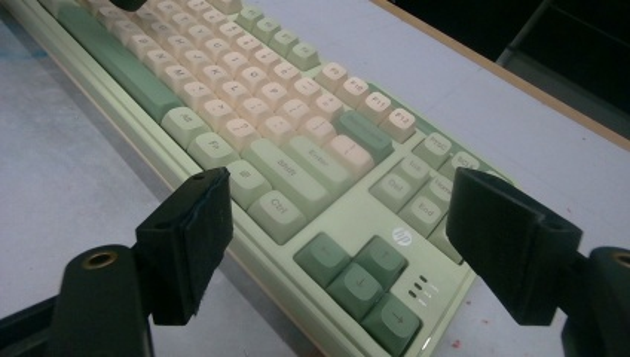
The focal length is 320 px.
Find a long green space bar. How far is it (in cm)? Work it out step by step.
Pixel: (112, 57)
Edges: (107, 69), (126, 50)
Size in the image = √((126 − 107)² + (69 − 50)²) = 27 px
Actual size ≈ 1.6 cm
Depth = focal length × actual size ÷ size in the image = 320 × 1.6 ÷ 27 = 19.0 cm
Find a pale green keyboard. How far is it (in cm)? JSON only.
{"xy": [245, 127], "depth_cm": 17.4}
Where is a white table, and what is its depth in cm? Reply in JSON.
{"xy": [45, 185], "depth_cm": 15.5}
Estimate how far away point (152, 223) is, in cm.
6.7
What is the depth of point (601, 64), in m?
1.236
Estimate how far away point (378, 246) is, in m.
0.145
